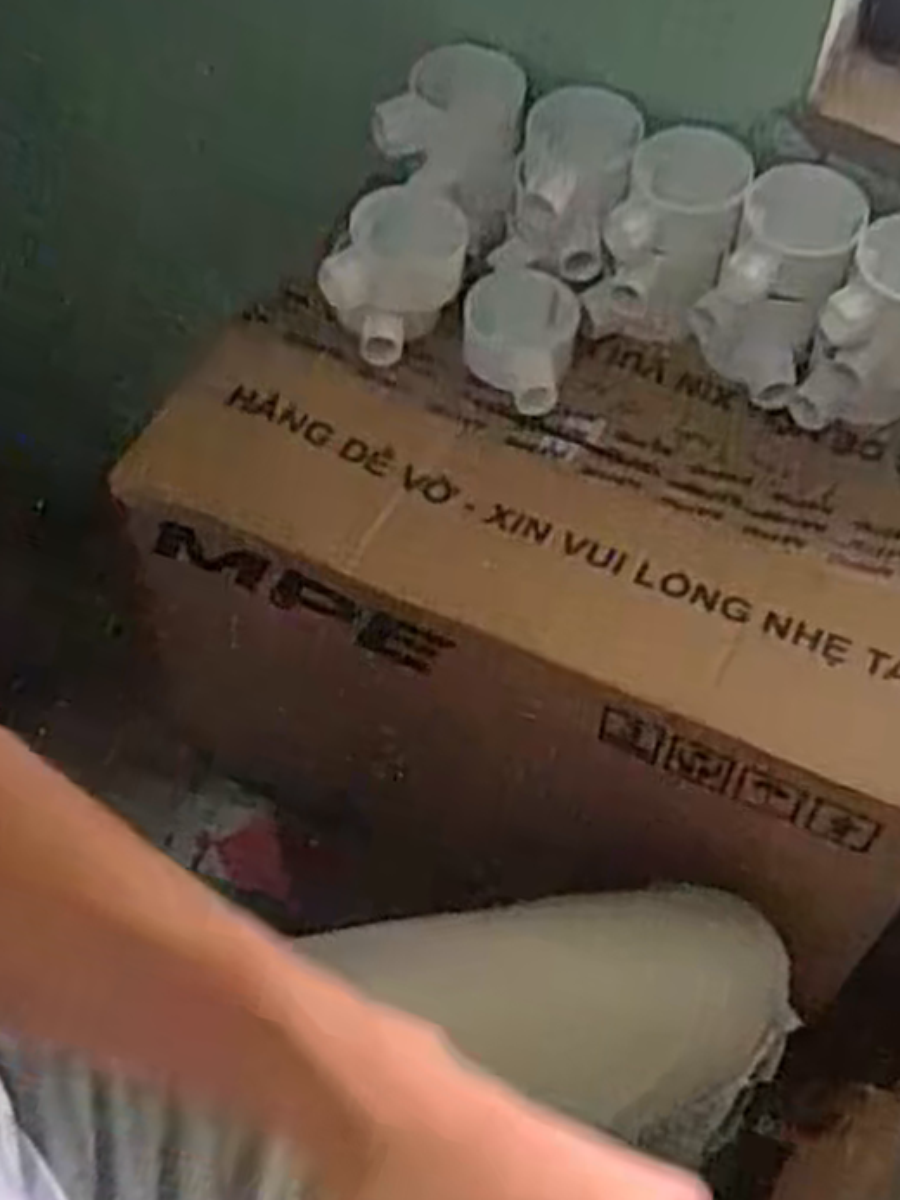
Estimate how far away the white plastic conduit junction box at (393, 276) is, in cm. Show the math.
Edge pixels: (465, 214), (359, 357)
Actual size ≈ 10.0 cm
Size in the image = sqrt((465 - 359)^2 + (357 - 214)^2) = 178 px
Focal length ≈ 1320 px
Depth = focal length * actual size / size in the image = 1320 * 10.0 / 178 = 74.2 cm
